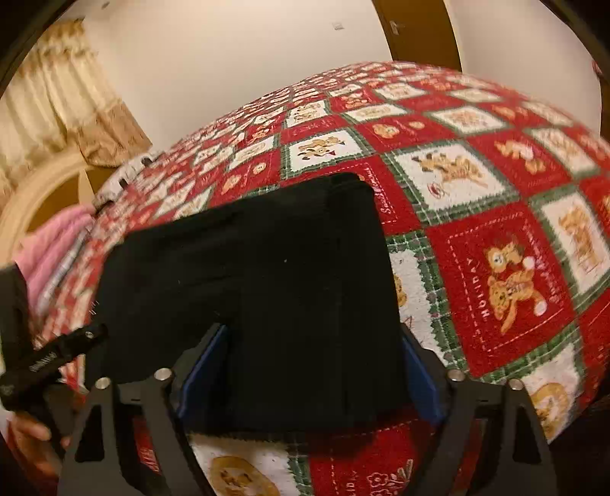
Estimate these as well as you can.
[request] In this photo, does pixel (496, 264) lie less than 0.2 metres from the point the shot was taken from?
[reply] Yes.
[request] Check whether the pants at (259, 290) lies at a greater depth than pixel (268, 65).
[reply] No.
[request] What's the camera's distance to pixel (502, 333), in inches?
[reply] That's 3.0 inches.
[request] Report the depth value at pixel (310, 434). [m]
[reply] 0.096 metres from the camera.
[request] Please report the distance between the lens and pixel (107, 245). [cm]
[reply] Maybe 37.6 centimetres.
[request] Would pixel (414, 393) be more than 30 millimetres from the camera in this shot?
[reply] Yes.
